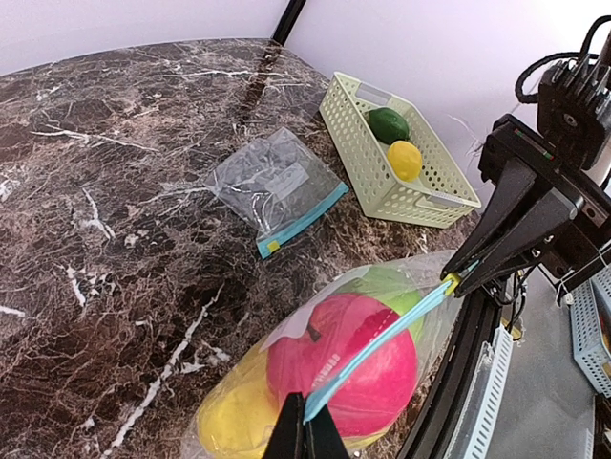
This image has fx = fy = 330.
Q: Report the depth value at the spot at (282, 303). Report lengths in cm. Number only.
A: 31.6
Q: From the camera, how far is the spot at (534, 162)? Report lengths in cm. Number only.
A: 14.8
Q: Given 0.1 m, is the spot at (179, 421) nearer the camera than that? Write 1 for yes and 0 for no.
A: 0
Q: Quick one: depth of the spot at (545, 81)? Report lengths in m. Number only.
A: 0.095
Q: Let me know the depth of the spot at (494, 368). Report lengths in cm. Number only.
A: 38.5
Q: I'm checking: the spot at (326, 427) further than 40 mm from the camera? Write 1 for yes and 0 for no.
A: 1
